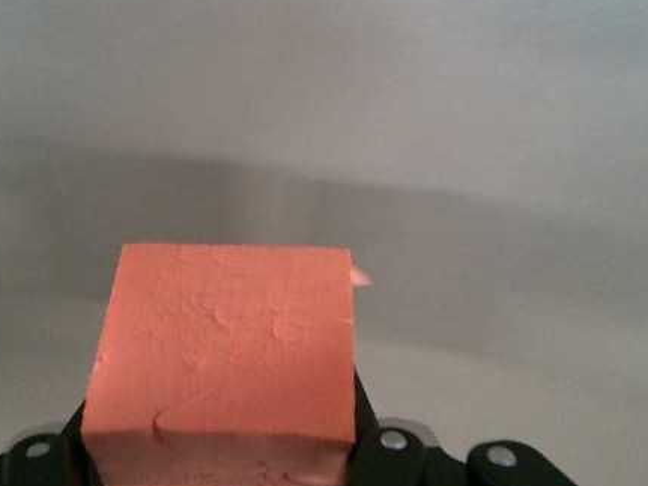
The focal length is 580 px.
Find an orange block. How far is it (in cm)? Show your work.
Location: (217, 426)
Endpoints: (89, 388), (352, 388)
Span in pixels = 352 - 89 = 263 px
Actual span ≈ 6.0 cm
Depth = focal length * actual span / span in pixels = 580 * 6.0 / 263 = 13.2 cm
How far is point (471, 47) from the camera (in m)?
0.210
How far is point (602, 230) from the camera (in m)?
0.233
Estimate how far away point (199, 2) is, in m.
0.215
